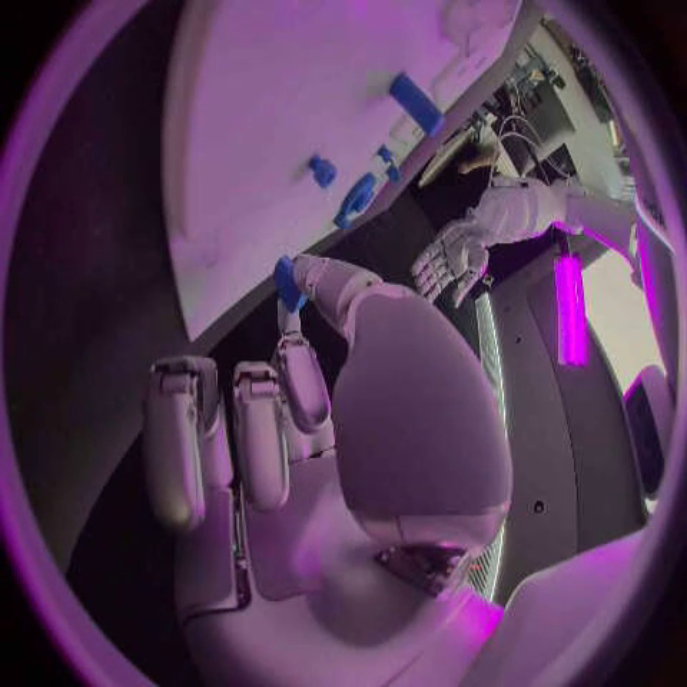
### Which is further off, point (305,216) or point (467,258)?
point (467,258)

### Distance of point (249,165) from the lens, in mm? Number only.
63

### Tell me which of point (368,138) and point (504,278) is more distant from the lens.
point (504,278)

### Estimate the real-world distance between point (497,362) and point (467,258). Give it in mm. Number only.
2011

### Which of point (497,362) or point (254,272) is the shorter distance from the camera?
point (254,272)

